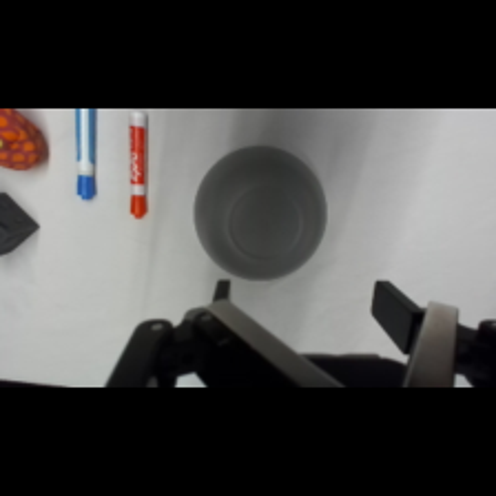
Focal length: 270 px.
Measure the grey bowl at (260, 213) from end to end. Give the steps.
True span ≈ 16.1 cm
Endpoints: (213, 260), (307, 166)
Apparent span = sqrt((307 - 213)^2 + (260 - 166)^2) = 133 px
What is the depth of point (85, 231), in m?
0.349
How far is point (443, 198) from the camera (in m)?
0.369
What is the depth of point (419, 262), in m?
0.392
